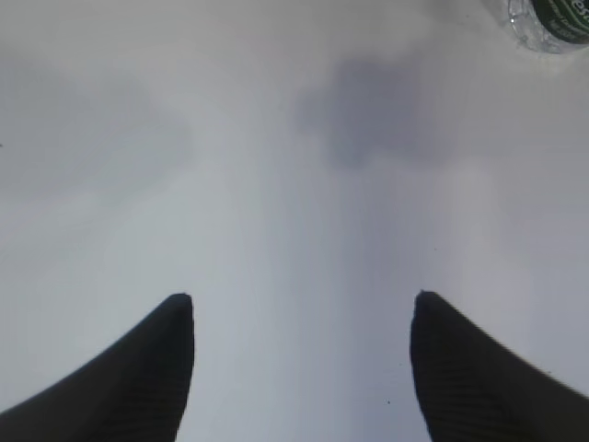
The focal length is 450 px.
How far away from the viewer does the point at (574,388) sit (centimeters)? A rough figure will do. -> Around 30 centimeters.
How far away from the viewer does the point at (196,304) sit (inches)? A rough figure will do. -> Around 11 inches.
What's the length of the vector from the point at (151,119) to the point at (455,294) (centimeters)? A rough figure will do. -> Around 22 centimeters.
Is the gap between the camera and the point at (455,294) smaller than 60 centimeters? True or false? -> True.
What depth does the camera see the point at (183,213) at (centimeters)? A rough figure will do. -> Around 27 centimeters.
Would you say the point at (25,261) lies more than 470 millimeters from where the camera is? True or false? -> False.
